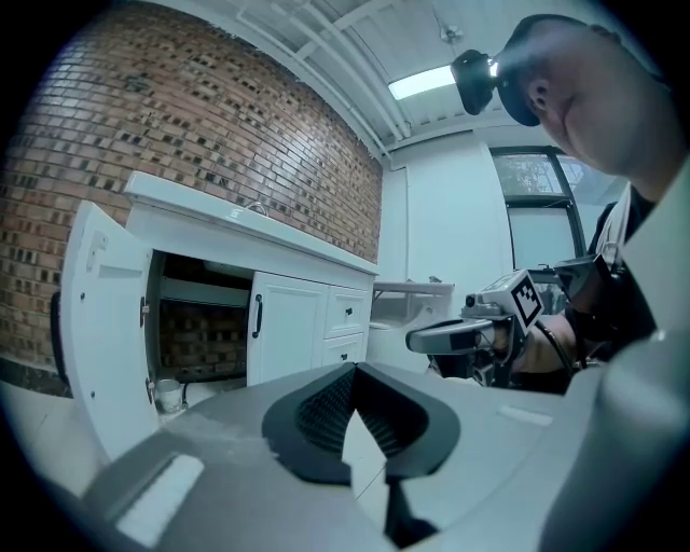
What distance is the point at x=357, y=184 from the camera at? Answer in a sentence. The camera is separated from the point at x=357, y=184 by 1.54 metres.
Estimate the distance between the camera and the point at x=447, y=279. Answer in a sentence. Looking through the camera, the point at x=447, y=279 is about 1.47 metres away.
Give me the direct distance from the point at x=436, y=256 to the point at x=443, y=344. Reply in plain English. Straight-line distance, the point at x=436, y=256 to the point at x=443, y=344: 1.65 metres.
